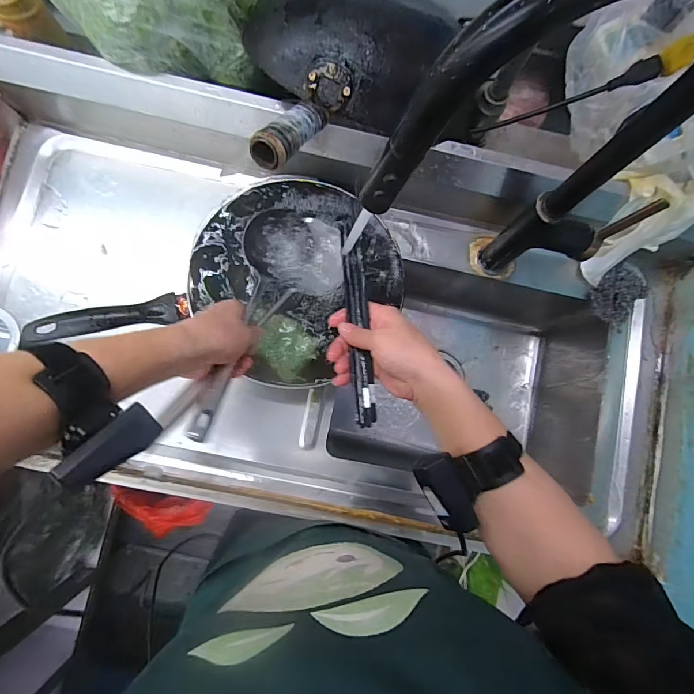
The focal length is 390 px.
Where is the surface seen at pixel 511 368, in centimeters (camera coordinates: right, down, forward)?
(33.4, 4.4, 78.9)

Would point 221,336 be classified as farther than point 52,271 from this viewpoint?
No

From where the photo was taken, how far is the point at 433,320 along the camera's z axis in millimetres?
804

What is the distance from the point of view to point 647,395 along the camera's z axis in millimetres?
595

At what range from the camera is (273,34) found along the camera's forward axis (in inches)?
16.85

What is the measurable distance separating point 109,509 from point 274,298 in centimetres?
98.8

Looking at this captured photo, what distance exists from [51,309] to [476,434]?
580 millimetres

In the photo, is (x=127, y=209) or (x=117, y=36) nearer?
(x=117, y=36)

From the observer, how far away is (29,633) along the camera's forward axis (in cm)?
90.4

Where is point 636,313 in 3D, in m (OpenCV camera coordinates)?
(0.458, -0.053, 0.616)

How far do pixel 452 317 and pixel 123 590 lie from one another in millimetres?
1273

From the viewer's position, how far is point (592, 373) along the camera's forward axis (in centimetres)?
63.0

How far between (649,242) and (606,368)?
0.191m

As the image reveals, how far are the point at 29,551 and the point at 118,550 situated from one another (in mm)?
328

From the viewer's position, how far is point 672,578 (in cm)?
51.7

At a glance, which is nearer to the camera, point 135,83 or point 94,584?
point 135,83

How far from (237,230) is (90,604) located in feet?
4.057

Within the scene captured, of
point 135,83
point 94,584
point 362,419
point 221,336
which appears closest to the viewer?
point 221,336

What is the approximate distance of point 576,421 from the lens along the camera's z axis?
652 millimetres

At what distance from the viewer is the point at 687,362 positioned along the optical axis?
56.3 centimetres

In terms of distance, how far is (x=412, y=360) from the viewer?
0.368m

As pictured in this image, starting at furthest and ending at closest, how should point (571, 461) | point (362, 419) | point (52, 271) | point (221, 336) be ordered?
point (571, 461) → point (52, 271) → point (362, 419) → point (221, 336)

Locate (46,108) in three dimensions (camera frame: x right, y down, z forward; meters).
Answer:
(-0.440, -0.349, 0.570)
